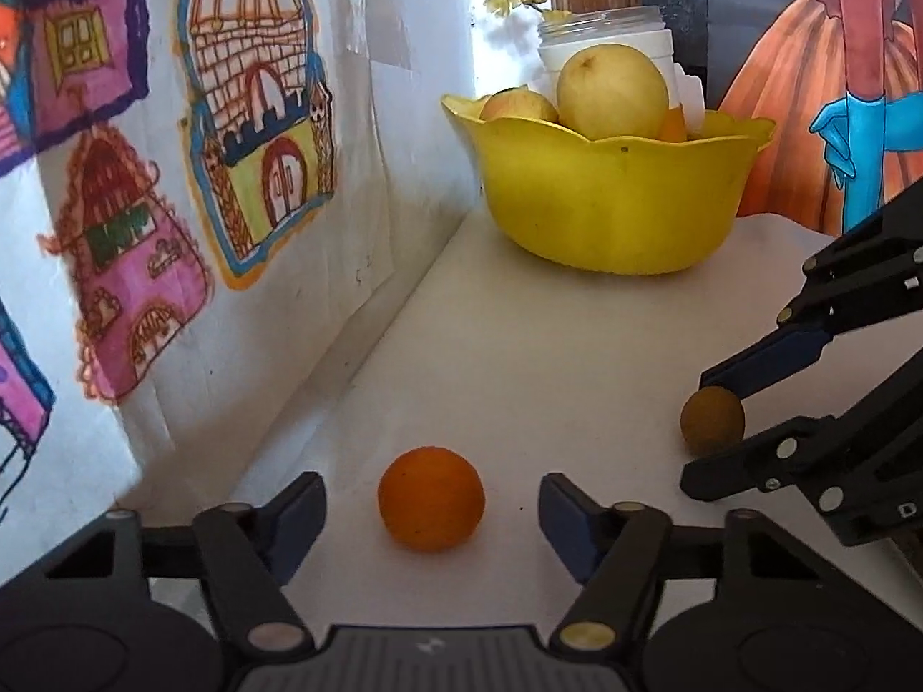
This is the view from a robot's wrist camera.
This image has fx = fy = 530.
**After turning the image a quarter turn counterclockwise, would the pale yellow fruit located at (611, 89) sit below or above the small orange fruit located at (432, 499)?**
Above.

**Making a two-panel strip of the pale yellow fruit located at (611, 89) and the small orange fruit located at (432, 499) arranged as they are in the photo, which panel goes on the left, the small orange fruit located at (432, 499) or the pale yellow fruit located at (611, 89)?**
The small orange fruit.

